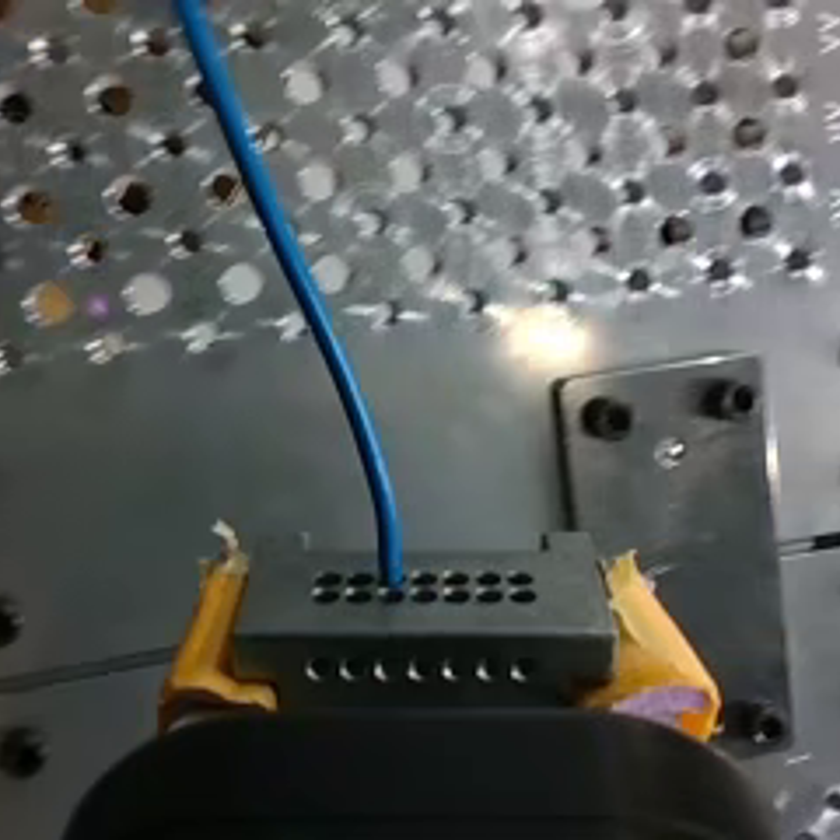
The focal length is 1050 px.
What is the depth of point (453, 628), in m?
0.111
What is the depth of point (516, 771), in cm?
7.8
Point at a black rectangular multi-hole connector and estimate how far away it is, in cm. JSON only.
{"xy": [488, 635], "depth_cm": 11.1}
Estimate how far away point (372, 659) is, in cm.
11.2
